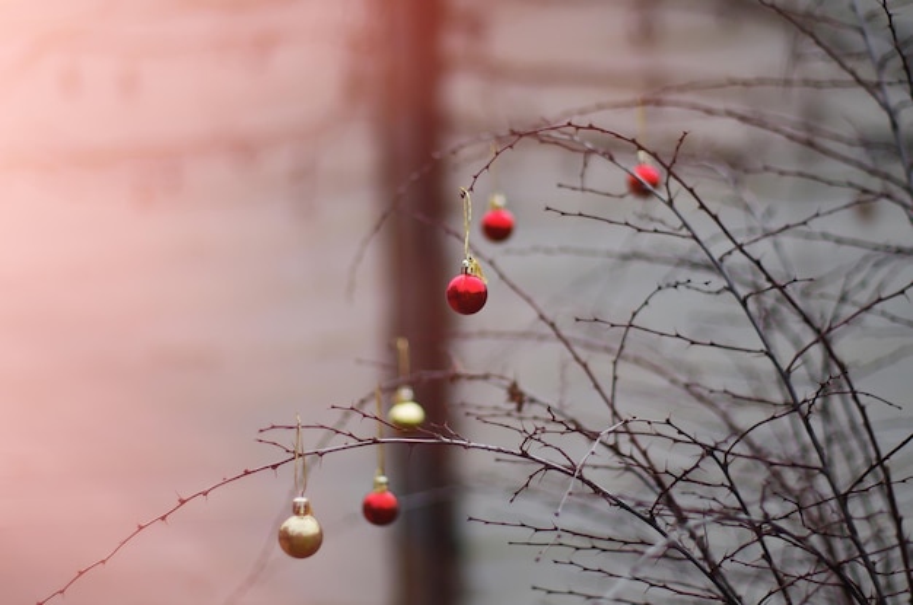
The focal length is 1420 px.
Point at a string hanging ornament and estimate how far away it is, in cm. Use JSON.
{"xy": [302, 515], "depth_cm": 97.4}
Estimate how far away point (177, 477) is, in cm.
144.9
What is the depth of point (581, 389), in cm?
144.7
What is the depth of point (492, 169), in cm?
144.7
